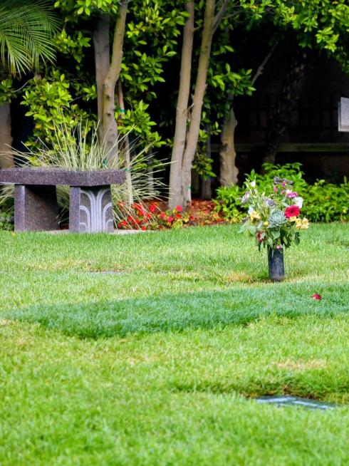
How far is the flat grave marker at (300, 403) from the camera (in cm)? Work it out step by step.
Edge pixels: (255, 399), (335, 406)
Physical span parallel to the image plane ≈ 33.4 cm
Apparent span = √((335 - 255)² + (406 - 399)²) = 80 px
Focal length ≈ 1830 px
Distance = focal length · physical span / apparent span = 1830 · 33.4 / 80 = 764.0 cm
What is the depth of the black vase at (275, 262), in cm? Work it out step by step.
Edge pixels: (275, 248), (276, 281)
Physical span parallel to the image plane ≈ 25.0 cm
Apparent span = √((276 - 275)² + (281 - 248)²) = 33 px
Distance = focal length · physical span / apparent span = 1830 · 25.0 / 33 = 1386.4 cm
